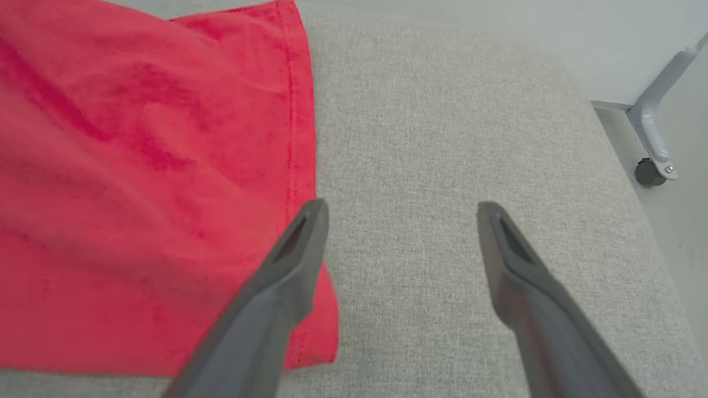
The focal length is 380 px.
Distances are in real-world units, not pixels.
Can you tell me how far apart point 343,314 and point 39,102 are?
0.211 metres

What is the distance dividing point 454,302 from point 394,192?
0.075m

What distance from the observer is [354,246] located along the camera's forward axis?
0.219 metres

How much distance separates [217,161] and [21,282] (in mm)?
105

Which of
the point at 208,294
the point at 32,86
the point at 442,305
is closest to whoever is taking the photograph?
the point at 208,294

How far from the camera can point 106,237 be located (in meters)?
0.187

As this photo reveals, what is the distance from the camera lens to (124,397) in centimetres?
17.4

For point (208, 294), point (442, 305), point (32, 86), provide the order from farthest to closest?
point (32, 86), point (442, 305), point (208, 294)

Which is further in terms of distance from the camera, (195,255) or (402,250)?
(402,250)

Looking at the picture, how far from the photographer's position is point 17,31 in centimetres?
22.9

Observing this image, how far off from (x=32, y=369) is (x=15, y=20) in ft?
0.644

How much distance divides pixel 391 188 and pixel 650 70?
0.790m

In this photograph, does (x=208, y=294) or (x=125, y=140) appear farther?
(x=125, y=140)

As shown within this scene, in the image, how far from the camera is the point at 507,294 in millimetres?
83

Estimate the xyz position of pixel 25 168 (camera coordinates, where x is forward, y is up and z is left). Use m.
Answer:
(0.198, 0.015, 0.161)

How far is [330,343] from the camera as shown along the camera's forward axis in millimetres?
182

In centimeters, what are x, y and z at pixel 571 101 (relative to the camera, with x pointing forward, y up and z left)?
(34.2, 9.2, -20.5)

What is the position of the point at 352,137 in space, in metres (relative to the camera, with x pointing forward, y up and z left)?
(0.263, 0.042, 0.001)

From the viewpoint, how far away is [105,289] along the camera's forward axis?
0.614 ft

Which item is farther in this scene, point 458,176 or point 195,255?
point 458,176

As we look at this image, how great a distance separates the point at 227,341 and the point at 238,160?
0.584ft

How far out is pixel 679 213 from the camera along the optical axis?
0.775 meters

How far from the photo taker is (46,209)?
19.3 centimetres
